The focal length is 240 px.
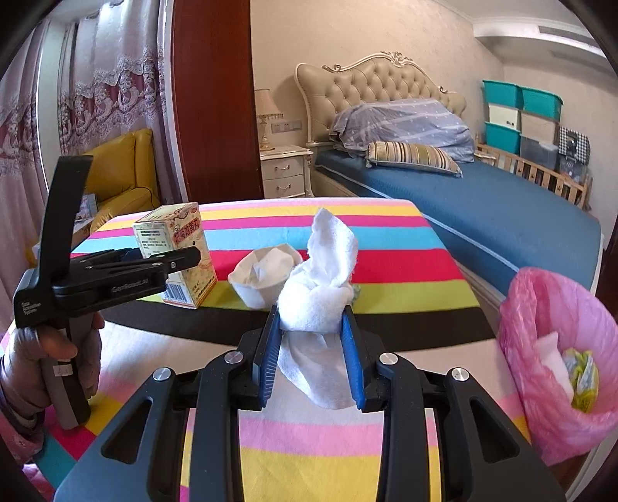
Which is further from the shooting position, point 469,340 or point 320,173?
point 320,173

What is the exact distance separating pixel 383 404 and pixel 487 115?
3779 mm

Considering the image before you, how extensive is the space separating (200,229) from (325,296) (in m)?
0.17

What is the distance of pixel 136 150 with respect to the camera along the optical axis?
1.16m

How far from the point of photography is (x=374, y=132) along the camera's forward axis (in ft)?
4.76

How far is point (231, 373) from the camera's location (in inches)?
2.74

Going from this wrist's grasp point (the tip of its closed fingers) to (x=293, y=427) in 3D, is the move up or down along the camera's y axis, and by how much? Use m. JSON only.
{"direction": "down", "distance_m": 0.079}

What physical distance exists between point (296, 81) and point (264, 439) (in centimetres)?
205.1

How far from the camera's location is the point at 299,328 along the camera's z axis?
103 mm

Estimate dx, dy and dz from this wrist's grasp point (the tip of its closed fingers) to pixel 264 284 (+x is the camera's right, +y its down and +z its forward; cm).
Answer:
(-4.2, -1.1, 8.1)

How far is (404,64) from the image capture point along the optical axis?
1.65 meters

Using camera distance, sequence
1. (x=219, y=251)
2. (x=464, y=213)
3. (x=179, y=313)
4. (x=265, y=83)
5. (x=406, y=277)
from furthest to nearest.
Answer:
(x=265, y=83) > (x=464, y=213) > (x=219, y=251) > (x=406, y=277) > (x=179, y=313)

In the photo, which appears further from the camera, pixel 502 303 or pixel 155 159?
pixel 155 159

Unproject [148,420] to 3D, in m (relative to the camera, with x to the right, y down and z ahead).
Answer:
(-0.045, 0.045, 0.042)

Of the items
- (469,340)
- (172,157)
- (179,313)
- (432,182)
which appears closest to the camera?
(469,340)

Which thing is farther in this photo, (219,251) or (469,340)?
(219,251)

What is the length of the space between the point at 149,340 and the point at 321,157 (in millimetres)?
1821

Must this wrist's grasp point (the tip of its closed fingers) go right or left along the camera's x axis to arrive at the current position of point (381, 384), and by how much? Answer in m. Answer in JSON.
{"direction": "right", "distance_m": 0.022}

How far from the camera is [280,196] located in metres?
1.69

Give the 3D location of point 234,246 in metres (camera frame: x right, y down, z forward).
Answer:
(-0.110, -0.015, 0.333)

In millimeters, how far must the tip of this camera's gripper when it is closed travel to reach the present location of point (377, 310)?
109

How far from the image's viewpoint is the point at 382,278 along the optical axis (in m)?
0.26

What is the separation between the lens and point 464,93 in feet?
6.59

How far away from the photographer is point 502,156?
2.18 m

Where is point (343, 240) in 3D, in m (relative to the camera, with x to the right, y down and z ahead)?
(0.017, -0.008, 0.121)

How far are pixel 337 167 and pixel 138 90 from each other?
167.5 centimetres

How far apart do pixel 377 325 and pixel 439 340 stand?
0.06 meters
